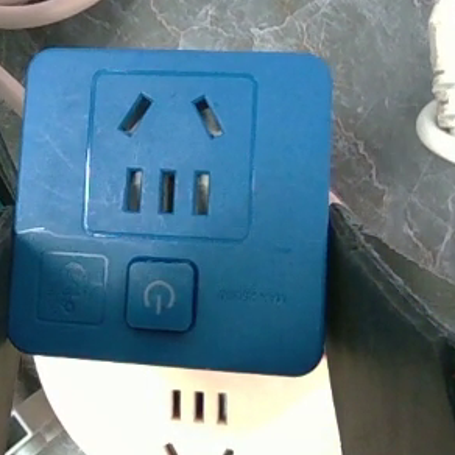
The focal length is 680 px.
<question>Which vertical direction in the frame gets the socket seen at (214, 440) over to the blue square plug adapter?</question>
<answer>up</answer>
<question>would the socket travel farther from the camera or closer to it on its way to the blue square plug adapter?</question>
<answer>closer</answer>
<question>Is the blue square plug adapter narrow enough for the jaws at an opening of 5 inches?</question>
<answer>yes</answer>
